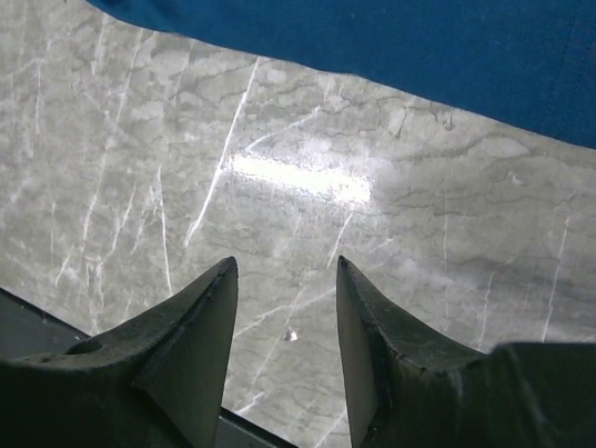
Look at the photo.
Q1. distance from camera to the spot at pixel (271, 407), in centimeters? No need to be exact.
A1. 26 cm or so.

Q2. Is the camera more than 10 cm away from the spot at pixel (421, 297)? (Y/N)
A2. Y.

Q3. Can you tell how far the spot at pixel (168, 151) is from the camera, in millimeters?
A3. It's 249 mm away.

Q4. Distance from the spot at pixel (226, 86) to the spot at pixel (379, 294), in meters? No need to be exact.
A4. I'd say 0.15 m.

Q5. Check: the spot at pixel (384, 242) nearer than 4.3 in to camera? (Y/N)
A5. N.

